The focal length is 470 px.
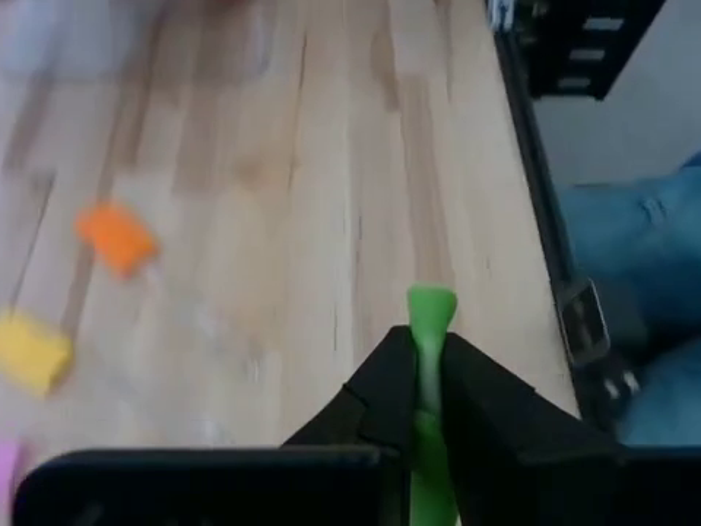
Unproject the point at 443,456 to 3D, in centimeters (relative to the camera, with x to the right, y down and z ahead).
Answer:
(1.8, 3.7, 9.0)

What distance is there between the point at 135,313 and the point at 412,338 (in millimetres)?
273

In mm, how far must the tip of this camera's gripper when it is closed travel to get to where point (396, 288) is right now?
223

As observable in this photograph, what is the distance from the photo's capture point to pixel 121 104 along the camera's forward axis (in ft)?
1.32

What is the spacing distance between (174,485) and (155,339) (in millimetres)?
303

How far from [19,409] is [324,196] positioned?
0.782 feet

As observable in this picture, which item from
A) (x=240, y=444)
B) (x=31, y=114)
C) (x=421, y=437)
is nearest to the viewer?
(x=421, y=437)

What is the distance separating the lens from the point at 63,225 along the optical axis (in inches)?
13.81

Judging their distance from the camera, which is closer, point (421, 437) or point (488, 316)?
point (421, 437)

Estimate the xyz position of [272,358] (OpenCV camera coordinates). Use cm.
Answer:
(-5.0, 6.2, 31.1)

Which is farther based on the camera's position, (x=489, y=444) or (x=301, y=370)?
(x=301, y=370)

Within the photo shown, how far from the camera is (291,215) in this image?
1.168ft

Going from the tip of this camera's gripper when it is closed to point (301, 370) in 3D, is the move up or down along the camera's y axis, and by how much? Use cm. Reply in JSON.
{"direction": "down", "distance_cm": 4.9}

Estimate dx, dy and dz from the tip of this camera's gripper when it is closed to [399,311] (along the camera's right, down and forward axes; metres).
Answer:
(0.017, 0.014, 0.217)

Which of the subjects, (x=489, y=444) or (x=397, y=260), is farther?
(x=397, y=260)

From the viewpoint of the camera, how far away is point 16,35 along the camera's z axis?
1.415ft

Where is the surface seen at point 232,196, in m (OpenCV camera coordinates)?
(-0.088, -0.050, 0.363)

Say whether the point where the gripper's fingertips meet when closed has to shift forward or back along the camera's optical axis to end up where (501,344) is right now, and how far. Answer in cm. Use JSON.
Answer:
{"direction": "forward", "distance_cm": 20.4}

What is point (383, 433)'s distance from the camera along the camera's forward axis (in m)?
0.06

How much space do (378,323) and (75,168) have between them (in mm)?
261

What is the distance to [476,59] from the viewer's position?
43.3 centimetres

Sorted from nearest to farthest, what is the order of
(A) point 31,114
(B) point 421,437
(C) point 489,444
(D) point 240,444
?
(C) point 489,444 < (B) point 421,437 < (D) point 240,444 < (A) point 31,114

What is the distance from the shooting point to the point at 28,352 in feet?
1.01

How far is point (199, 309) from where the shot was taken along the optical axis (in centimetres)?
32.5

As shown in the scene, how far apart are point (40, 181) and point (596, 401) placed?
1.384 feet

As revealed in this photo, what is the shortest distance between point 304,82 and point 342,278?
7.50 inches

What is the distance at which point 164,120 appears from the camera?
395mm
